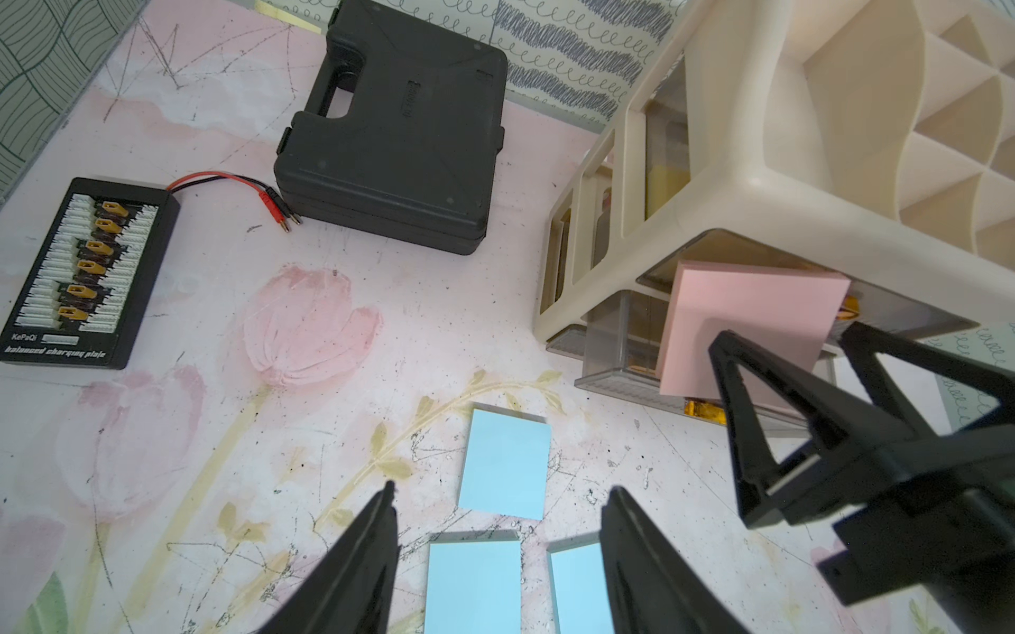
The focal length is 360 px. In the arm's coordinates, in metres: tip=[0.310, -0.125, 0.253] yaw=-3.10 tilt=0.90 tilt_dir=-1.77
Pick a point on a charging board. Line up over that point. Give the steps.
Charging board: at (82, 268)
Spot straight below the gripper: (423, 482)
Gap right in the picture: about -0.269 m
Gap up in the picture: about 0.143 m
Picture right, in the arm's axes = (cos(yaw), sin(yaw)) = (cos(-3.10), sin(-3.10)) = (-0.999, -0.042)
Picture up, in the arm's axes = (-sin(yaw), cos(yaw)) = (0.042, -0.999)
Move = gap right * picture right + gap up * picture up = -0.269 * (-0.999, -0.042) + 0.143 * (0.042, -0.999) = (0.275, -0.132) m
Goal = tip + move = (0.310, -0.125) + (0.275, -0.132) = (0.585, -0.257) m
Distance to move = sqrt(0.275^2 + (-0.132)^2) = 0.305 m
Already lined up (within 0.02 m)? 0.305 >= 0.02, so no
